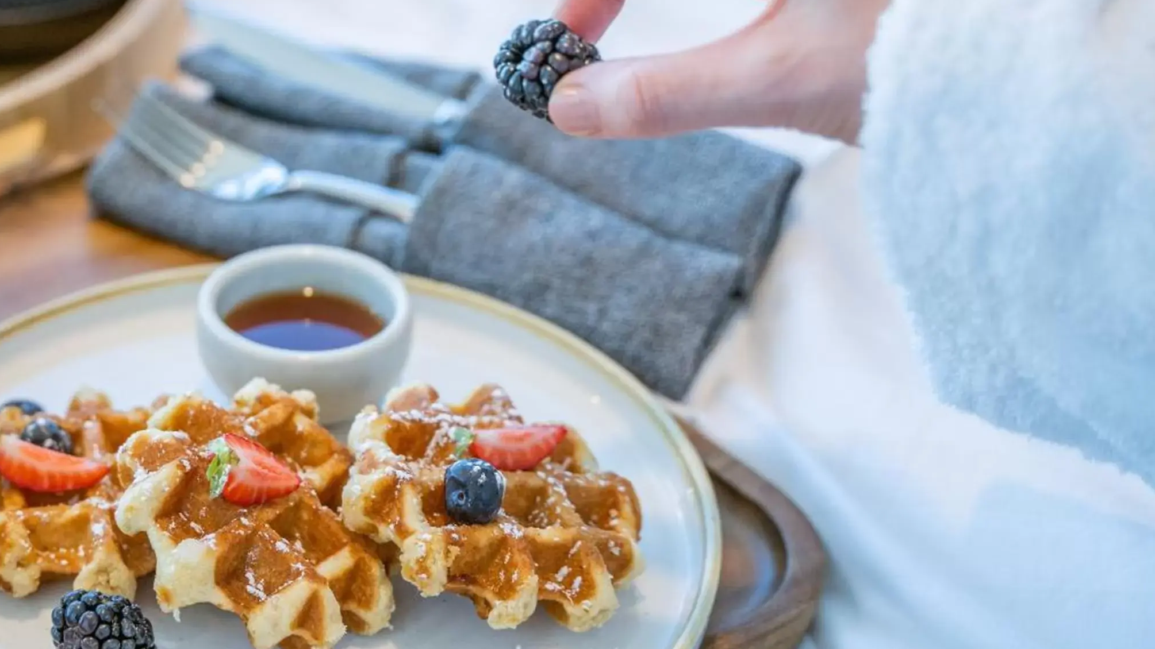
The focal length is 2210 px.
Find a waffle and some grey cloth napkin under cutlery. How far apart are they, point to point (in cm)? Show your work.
Waffle: pixel (528, 533), depth: about 64.5 cm
Grey cloth napkin under cutlery: pixel (486, 208), depth: about 79.3 cm
Offset across the image: about 10.6 cm
Depth offset = 79.3 - 64.5 = 14.8 cm
Total distance = sqrt(offset across the image^2 + depth offset^2) = sqrt(10.6^2 + 14.8^2) = 18.2 cm
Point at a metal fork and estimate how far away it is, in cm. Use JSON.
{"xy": [240, 163], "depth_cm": 84.1}
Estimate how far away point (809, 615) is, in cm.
68.2
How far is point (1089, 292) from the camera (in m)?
0.56
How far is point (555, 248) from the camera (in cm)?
78.2
